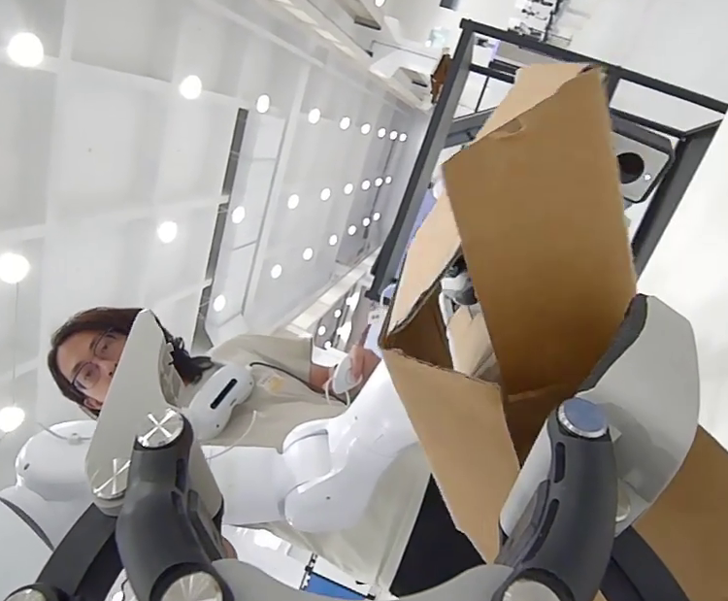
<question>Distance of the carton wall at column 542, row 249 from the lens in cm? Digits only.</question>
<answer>13</answer>
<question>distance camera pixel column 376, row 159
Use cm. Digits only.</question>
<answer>673</answer>
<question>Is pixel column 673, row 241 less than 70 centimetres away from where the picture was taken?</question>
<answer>yes</answer>
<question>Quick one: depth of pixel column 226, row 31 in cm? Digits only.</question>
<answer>431</answer>
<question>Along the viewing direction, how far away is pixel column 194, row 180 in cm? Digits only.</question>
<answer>455</answer>
